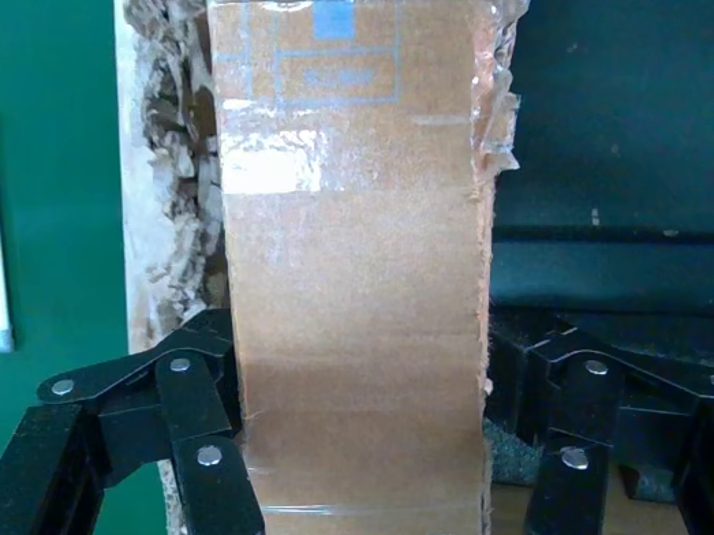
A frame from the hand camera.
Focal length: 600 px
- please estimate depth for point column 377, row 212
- About 0.116 meters.
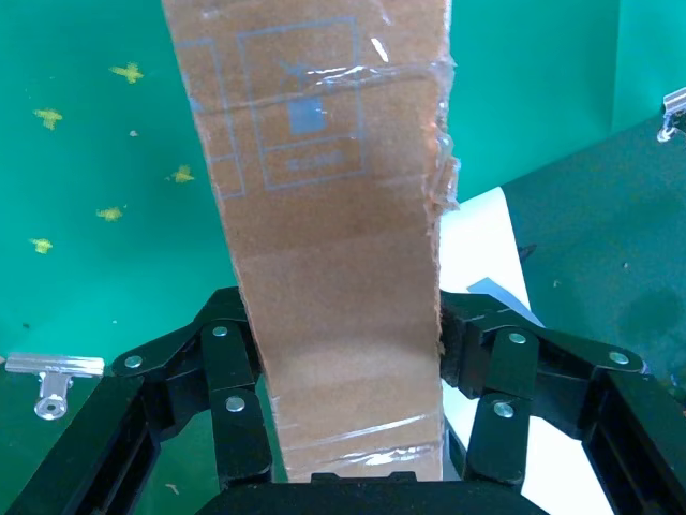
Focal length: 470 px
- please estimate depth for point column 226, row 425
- About 0.090 meters.
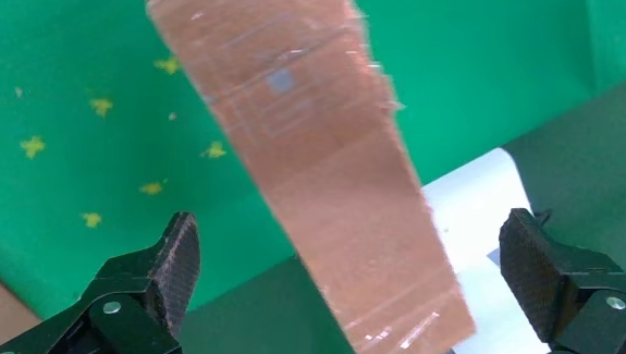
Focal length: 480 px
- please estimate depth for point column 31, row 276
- About 0.356 meters.
